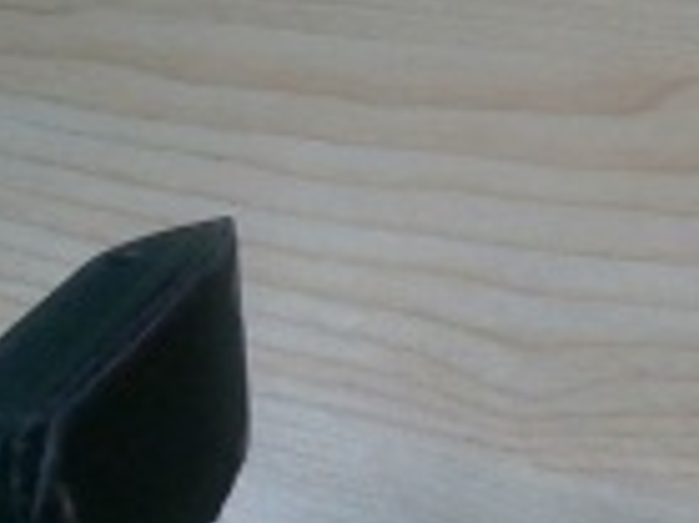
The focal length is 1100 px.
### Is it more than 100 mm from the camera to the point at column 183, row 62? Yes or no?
yes

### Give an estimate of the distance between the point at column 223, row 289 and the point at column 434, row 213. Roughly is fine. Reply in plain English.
The direct distance between the point at column 223, row 289 and the point at column 434, row 213 works out to 88 mm.

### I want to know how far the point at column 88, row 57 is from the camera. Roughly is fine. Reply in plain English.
In camera coordinates, the point at column 88, row 57 has a depth of 232 mm.

